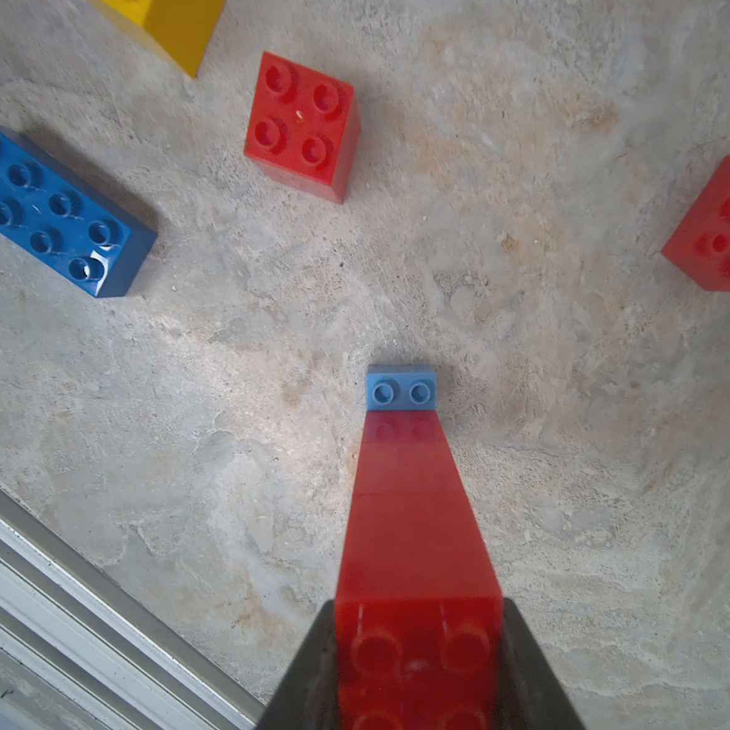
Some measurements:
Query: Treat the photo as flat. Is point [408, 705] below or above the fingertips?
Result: Point [408, 705] appears below the fingertips in the photo.
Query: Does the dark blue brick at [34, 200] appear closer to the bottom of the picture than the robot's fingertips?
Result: No.
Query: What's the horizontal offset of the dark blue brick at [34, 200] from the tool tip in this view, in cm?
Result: The side offset from the fingertips to the dark blue brick at [34, 200] works out to 14.3 cm left.
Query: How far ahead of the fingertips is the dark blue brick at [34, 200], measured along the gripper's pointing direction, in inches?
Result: Ignoring sideways offset, the dark blue brick at [34, 200] is ahead of the fingertips along the gripper's axis by 4.0 in.
